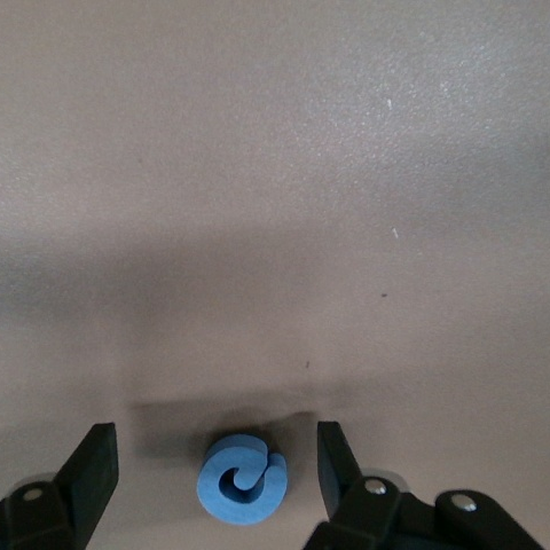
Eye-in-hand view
Prompt: Give the straight-line distance between the small blue curled letter and the tool tip.
Response: Looks like 0.7 in.

